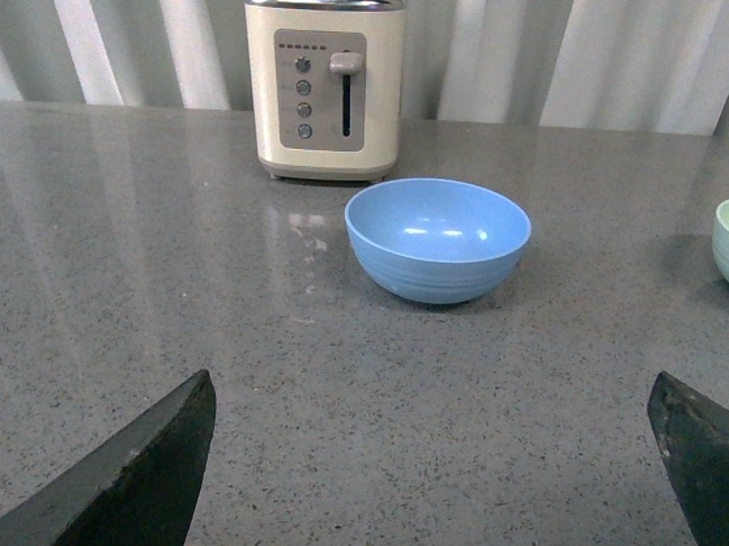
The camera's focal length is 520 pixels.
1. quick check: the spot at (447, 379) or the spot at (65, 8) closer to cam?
the spot at (447, 379)
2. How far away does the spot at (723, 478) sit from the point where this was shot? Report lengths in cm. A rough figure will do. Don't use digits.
eight centimetres
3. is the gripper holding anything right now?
no, nothing
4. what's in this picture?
a blue bowl sits on a speckled grey counter in front of a cream toaster, with part of a pale green object at the right edge and two dark gripper fingers in the foreground.
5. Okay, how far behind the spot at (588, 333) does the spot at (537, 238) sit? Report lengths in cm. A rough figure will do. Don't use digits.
twelve centimetres
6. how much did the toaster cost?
can't tell from the photo
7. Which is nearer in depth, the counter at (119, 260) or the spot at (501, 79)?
the counter at (119, 260)
